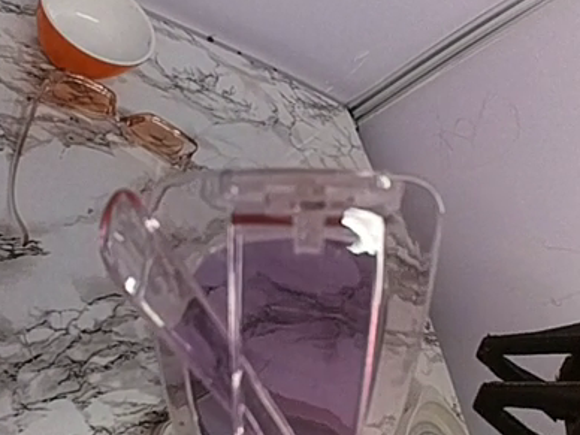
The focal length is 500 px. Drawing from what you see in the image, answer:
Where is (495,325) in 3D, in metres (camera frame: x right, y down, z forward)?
(0.313, 0.159, 0.712)

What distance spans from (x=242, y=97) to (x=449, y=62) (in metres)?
0.41

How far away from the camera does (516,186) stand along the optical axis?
72.6 cm

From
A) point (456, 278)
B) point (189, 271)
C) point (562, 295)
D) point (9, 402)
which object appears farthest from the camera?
point (456, 278)

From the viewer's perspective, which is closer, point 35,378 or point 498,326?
point 35,378

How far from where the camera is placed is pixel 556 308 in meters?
0.66

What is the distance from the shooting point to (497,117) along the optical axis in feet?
2.50

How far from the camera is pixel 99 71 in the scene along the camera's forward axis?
0.39 m

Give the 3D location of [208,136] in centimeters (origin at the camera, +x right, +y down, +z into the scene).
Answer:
(-8.6, -8.6, 52.8)

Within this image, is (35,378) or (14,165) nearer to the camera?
(35,378)

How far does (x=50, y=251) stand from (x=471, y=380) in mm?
636

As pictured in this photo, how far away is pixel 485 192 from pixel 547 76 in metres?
0.22

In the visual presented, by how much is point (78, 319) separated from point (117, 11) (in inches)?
11.59

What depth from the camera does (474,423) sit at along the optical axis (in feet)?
2.29

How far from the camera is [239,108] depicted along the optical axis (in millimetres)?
602

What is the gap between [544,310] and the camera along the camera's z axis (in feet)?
2.19

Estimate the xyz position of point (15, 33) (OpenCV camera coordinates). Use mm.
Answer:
(-243, -170, 390)

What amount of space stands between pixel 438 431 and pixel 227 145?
1.388 feet

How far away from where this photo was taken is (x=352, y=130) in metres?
0.83

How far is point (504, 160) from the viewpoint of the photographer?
745 millimetres

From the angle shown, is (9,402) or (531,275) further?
(531,275)

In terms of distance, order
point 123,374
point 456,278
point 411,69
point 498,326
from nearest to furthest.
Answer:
point 123,374 < point 498,326 < point 456,278 < point 411,69

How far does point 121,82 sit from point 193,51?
149 mm
